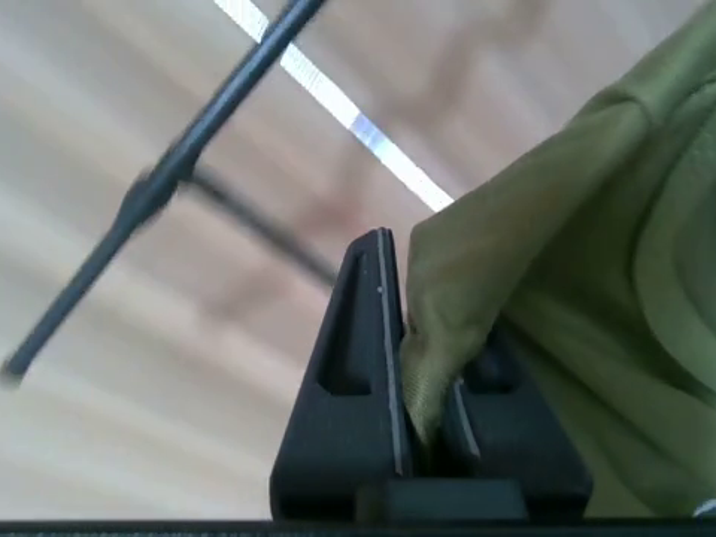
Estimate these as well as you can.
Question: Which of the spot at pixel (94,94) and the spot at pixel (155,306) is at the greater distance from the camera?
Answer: The spot at pixel (155,306).

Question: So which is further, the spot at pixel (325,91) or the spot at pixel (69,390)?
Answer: the spot at pixel (69,390)

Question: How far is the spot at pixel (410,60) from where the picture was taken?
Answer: Looks like 710 millimetres.

